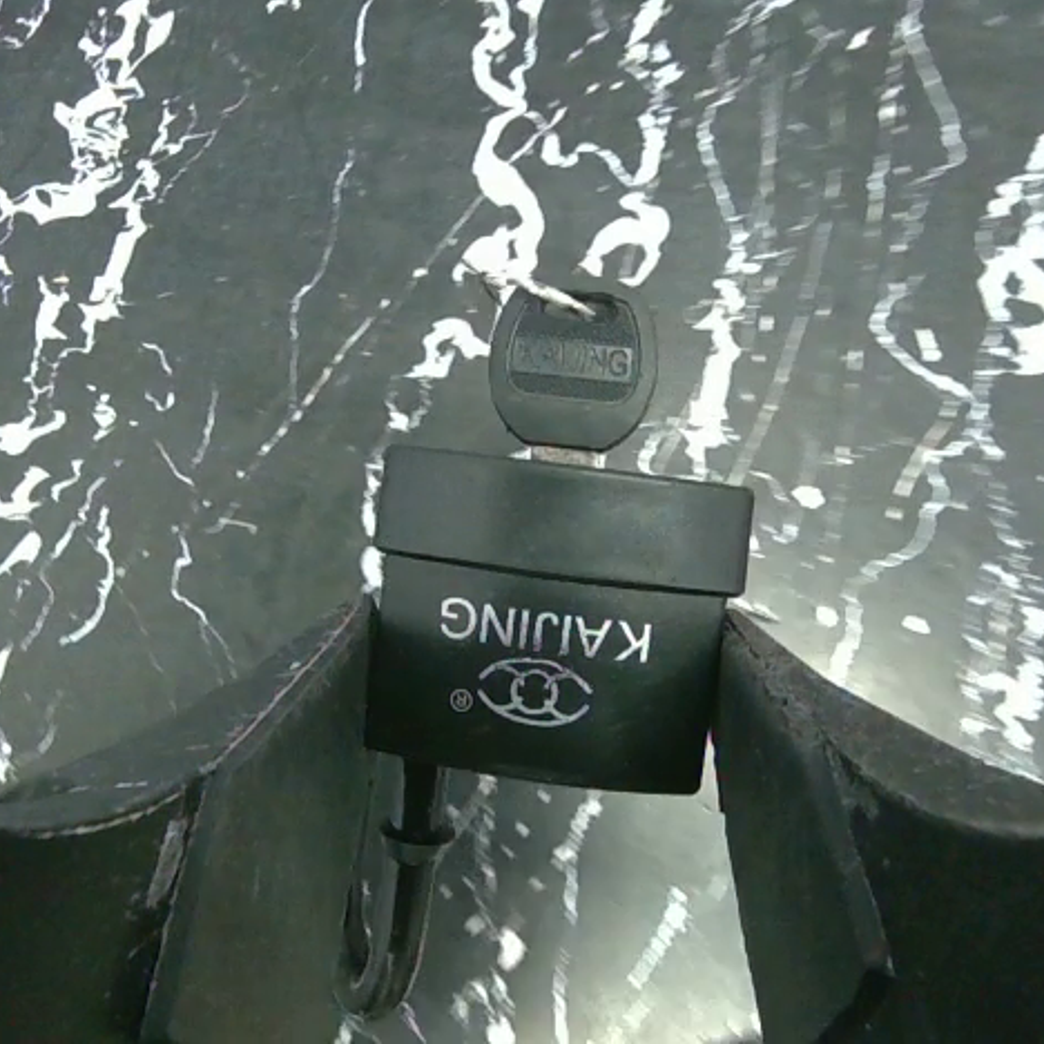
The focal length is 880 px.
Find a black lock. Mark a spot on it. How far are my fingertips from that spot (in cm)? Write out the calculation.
Where the fingertips would meet: at (541, 626), depth ≈ 14.9 cm
Black lock: at (556, 596), depth ≈ 13.1 cm
Forward = object depth - fingertip depth = 13.1 - 14.9 = -1.8 cm
Right of the fingertips ≈ 0.2 cm
Down from the fingertips ≈ -0.7 cm
Distance = √(forward² + right² + down²) = √((-1.8)² + 0.2² + (-0.7)²) = 1.9 cm
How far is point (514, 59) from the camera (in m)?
0.293
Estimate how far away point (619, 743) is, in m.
0.133
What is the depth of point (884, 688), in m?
0.252
